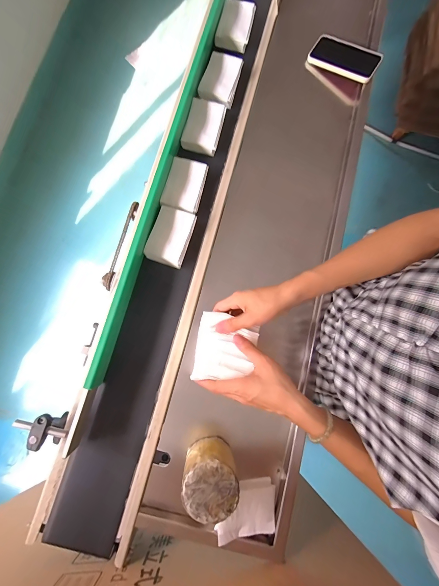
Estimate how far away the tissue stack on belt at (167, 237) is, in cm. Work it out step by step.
Endpoints: (179, 210), (160, 263)
True span ~ 11.2 cm
Span in the image = sqrt((179 - 160)**2 + (263 - 210)**2) = 56 px
Focal length ~ 260 px
Depth = focal length * true span / span in the image = 260 * 11.2 / 56 = 52.0 cm
